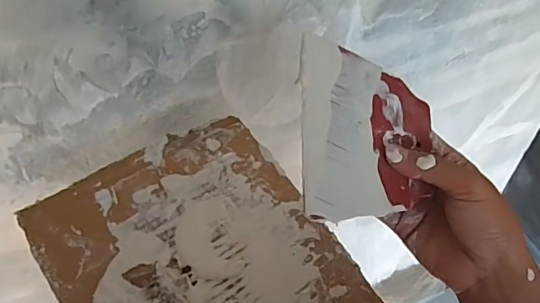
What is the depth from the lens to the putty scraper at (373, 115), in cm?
32.1
